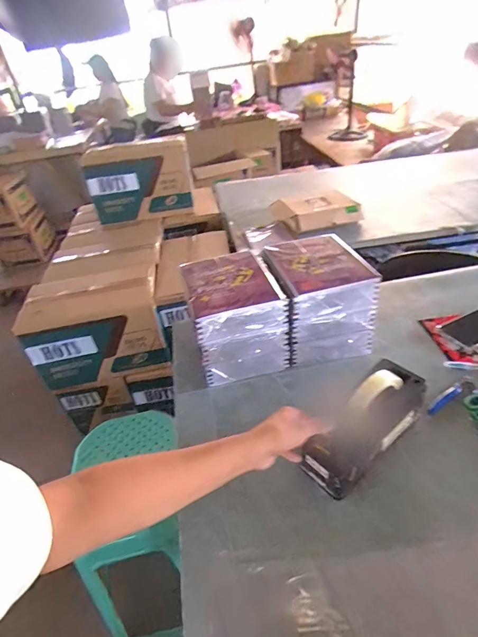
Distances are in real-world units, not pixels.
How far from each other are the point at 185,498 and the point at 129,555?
0.52m

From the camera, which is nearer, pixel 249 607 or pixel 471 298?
pixel 249 607

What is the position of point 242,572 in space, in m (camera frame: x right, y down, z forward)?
(0.005, 0.304, 0.441)

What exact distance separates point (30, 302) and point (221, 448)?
1184 millimetres

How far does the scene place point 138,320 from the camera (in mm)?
1232

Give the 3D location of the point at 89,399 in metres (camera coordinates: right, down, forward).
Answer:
(-0.603, 0.326, 1.484)

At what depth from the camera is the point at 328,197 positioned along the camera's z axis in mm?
1536

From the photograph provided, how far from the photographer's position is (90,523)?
37.1cm

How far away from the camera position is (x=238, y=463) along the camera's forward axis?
0.43 m

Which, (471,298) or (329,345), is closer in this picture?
(329,345)

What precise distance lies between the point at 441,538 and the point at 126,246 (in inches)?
57.35

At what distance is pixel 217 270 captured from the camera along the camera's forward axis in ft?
2.38

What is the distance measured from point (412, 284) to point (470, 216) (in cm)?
87.7

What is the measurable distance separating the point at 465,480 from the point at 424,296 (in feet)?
1.55

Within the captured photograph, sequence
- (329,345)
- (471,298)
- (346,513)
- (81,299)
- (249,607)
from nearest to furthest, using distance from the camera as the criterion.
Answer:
(249,607), (346,513), (329,345), (471,298), (81,299)

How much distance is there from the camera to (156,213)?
5.895 ft

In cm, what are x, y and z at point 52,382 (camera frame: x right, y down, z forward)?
(-71.1, 24.3, 140.8)

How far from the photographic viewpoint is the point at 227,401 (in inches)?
27.33

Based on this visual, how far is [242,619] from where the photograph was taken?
1.336 feet

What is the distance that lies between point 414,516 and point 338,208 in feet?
4.04

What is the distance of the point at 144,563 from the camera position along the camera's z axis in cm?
108.2

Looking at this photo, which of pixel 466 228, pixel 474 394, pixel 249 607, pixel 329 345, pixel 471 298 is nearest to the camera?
pixel 249 607

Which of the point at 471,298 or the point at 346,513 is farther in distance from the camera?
the point at 471,298
